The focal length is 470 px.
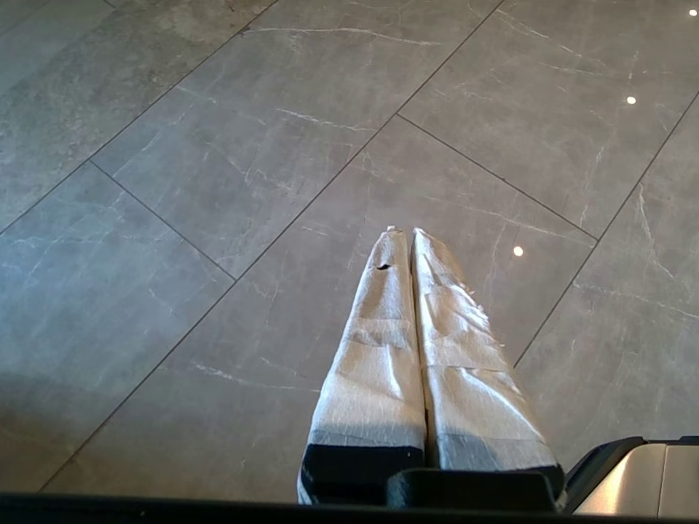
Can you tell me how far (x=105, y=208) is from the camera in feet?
2.639

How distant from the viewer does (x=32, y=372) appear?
0.701 meters

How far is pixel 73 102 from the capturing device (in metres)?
0.899

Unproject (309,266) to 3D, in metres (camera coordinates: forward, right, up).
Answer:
(0.748, -0.065, -0.008)

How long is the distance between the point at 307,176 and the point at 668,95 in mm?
676

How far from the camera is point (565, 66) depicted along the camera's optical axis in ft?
2.903

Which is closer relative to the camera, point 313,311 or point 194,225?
point 313,311

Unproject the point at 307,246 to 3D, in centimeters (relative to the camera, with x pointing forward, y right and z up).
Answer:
(76.2, -6.8, 2.5)

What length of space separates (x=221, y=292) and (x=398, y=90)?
1.595 ft

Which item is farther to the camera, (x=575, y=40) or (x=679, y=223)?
(x=575, y=40)

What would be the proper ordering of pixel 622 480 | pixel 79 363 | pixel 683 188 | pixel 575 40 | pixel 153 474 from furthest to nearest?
pixel 575 40 > pixel 683 188 > pixel 79 363 > pixel 153 474 > pixel 622 480

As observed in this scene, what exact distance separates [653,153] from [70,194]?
1.004m

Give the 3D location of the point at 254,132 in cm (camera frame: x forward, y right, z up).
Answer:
(85.5, -17.1, 23.3)

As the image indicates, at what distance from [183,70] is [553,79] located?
701 millimetres

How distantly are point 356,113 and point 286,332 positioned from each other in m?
0.418

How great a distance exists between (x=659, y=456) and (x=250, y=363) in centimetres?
50.8

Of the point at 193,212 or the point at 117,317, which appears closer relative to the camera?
the point at 117,317

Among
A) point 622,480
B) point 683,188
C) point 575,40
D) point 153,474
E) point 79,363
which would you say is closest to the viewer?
point 622,480

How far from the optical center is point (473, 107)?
2.808ft

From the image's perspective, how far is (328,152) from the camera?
0.831m

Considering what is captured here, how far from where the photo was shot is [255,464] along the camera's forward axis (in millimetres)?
637

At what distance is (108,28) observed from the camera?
97.4cm

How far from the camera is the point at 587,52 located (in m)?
0.897
